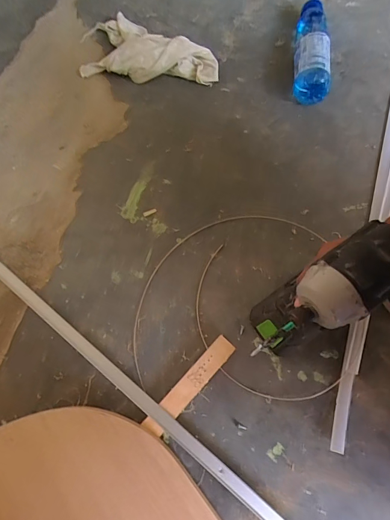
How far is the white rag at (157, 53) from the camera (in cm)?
63.3
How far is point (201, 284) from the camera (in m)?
0.504
